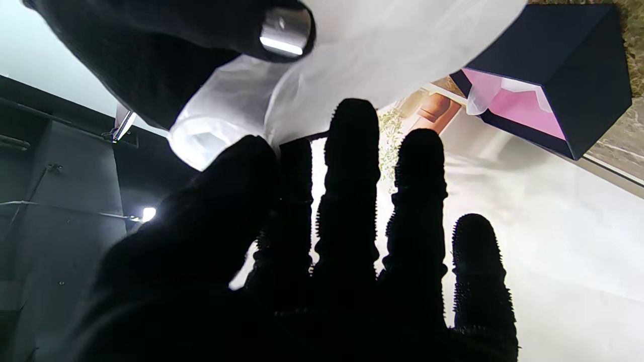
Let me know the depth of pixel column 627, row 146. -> 339 millimeters
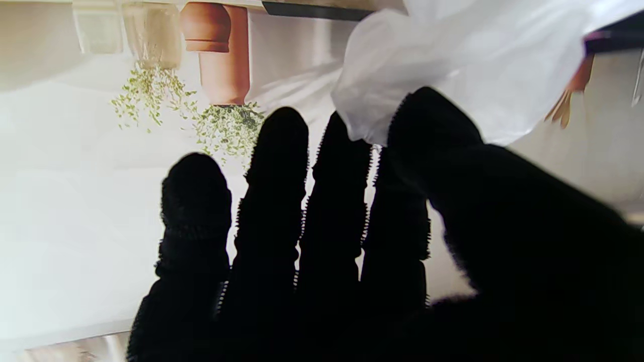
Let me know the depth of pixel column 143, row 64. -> 463 millimeters
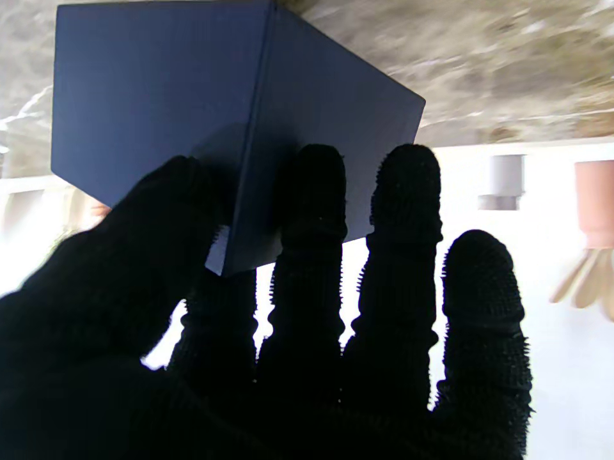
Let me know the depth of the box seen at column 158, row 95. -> 116 millimeters
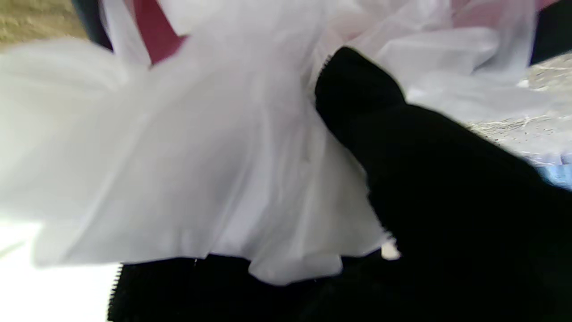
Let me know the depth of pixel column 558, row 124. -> 323 millimeters
